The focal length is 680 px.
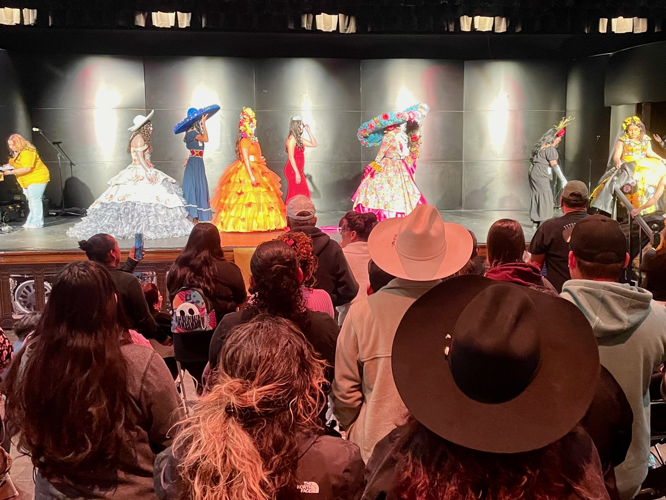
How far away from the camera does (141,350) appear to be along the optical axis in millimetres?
1842

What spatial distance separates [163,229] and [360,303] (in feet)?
22.1

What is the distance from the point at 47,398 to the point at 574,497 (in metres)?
1.27

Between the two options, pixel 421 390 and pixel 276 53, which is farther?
pixel 276 53

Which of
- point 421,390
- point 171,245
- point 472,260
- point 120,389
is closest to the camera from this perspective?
point 421,390

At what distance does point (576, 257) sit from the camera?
6.76 feet

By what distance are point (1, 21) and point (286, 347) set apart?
1014 cm

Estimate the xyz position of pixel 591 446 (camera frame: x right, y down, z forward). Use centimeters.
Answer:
(45, 34, 117)

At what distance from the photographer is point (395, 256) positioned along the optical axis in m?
2.28

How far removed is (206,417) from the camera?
142 centimetres

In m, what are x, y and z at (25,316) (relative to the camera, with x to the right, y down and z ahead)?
(-1.22, 0.26, 2.78)

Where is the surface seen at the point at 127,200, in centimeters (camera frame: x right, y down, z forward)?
(-250, -60, 848)

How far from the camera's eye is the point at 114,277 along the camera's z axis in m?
3.21

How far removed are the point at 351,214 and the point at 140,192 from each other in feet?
16.0

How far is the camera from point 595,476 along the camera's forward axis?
114 centimetres

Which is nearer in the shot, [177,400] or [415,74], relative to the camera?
[177,400]

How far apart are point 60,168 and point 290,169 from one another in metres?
4.79

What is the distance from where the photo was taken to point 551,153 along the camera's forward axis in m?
9.06

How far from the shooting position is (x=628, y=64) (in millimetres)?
10291

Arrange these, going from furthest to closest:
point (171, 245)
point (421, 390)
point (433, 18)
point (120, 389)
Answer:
1. point (433, 18)
2. point (171, 245)
3. point (120, 389)
4. point (421, 390)

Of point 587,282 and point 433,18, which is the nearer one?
point 587,282

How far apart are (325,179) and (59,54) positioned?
15.8 ft

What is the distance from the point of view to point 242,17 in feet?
33.3
